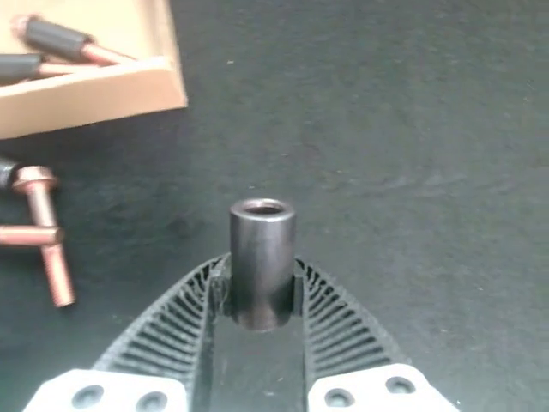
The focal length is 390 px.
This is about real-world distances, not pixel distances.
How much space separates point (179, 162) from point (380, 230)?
0.406 feet

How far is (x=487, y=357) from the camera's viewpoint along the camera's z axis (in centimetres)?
20.1

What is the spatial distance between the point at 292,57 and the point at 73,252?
0.581ft

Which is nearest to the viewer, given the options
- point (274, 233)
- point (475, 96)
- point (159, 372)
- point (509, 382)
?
point (159, 372)

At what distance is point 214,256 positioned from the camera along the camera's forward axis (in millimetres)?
216

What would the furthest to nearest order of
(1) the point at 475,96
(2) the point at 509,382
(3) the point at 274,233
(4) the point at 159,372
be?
1. (1) the point at 475,96
2. (2) the point at 509,382
3. (3) the point at 274,233
4. (4) the point at 159,372

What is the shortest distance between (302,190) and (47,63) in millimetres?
170

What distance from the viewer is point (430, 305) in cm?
20.9

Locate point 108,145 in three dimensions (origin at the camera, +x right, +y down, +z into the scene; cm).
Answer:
(-9.8, -3.3, 23.6)

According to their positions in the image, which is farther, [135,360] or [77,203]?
[77,203]

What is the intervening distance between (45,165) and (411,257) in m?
0.219

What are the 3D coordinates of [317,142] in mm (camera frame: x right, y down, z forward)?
(28, -35, 236)

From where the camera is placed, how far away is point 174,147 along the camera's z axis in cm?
23.5

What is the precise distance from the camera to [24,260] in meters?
0.216

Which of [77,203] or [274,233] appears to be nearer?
[274,233]

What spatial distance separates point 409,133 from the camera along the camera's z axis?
0.781 ft

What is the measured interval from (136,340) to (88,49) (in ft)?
0.661

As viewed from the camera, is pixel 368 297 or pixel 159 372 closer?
pixel 159 372

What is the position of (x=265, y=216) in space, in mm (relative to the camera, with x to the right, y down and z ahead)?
(-2, 5, 110)

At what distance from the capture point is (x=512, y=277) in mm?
213

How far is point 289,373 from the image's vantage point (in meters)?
0.199

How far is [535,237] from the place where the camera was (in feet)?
0.720

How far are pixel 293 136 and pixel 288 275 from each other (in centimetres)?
13.4
